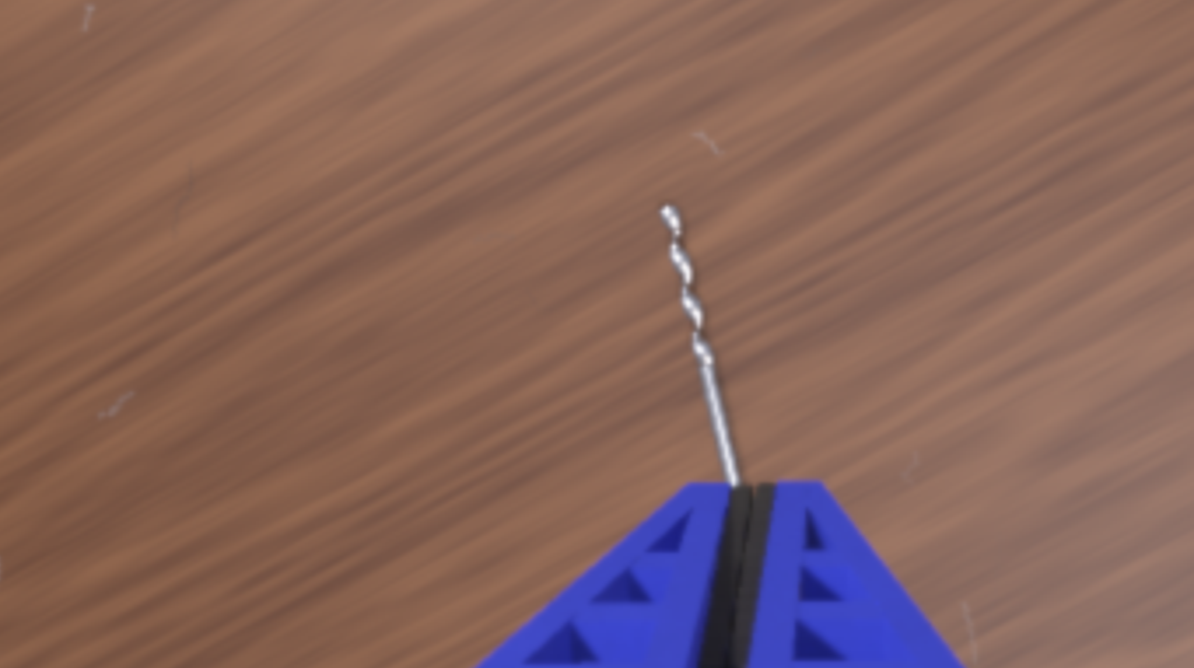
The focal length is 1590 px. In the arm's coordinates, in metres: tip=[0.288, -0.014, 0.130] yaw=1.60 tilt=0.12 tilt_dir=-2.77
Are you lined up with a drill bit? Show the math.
Drill bit: pixel (702, 354)
Going straight down, the gripper lands at: (842, 294)
Gap right in the picture ≈ -0.027 m
Gap up in the picture ≈ -0.011 m
Picture right, in the arm's axes = (cos(yaw), sin(yaw)) = (cos(1.60), sin(1.60)) = (-0.029, 1.000)
Picture up, in the arm's axes = (-sin(yaw), cos(yaw)) = (-1.000, -0.029)
Move = gap right × picture right + gap up × picture up = -0.027 × (-0.029, 1.000) + (-0.011) × (-1.000, -0.029) = (0.012, -0.027) m
Goal = tip + move = (0.288, -0.014) + (0.012, -0.027) = (0.300, -0.041) m
Length of the move = √(0.012² + (-0.027)²) = 0.030 m
Lined up (within 0.02 m)? 0.030 ≥ 0.02, so no
